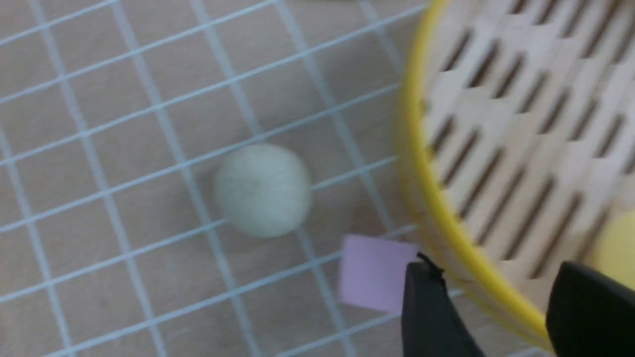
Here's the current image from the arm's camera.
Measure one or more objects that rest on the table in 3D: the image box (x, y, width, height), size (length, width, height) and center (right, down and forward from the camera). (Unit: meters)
1. pale green round object: [214, 144, 98, 94]; [0.047, 0.047, 0.026]; [-0.028, 0.007, 0.233] m

